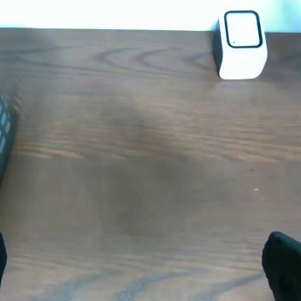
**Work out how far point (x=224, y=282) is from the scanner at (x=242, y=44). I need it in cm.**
around 42.5 cm

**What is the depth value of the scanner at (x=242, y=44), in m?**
around 0.537 m

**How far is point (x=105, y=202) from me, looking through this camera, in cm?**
around 43.7 cm

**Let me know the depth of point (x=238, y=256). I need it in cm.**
around 41.2 cm

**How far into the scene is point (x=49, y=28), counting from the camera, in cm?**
around 63.2 cm

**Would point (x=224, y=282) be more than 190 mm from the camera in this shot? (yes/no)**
yes

